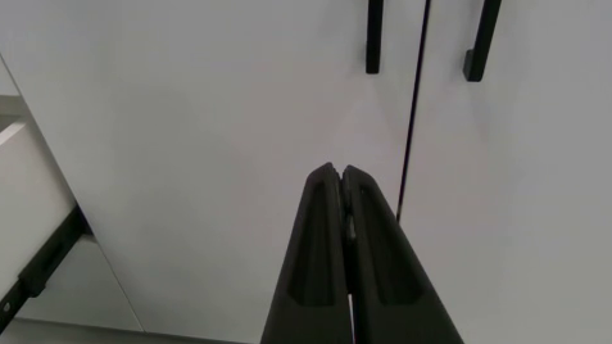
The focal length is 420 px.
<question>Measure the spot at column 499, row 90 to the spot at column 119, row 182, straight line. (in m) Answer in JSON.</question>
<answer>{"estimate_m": 0.413}</answer>
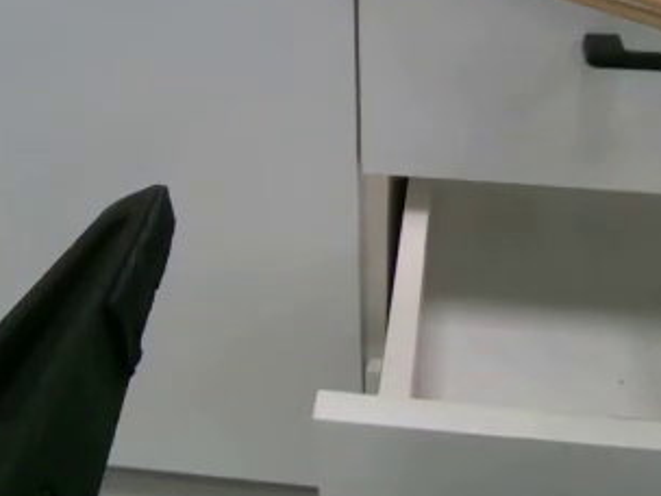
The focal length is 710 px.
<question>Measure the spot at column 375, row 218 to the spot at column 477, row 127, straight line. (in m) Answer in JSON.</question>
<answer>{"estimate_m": 0.105}</answer>
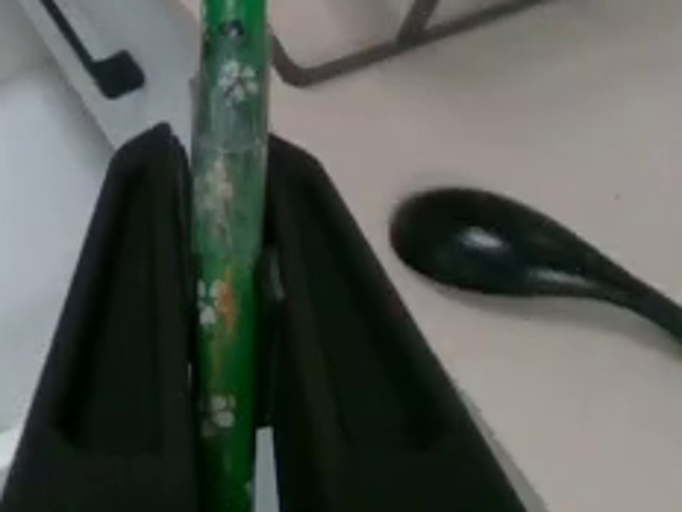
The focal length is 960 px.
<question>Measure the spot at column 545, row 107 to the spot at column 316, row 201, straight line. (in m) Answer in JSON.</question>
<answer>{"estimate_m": 0.293}</answer>
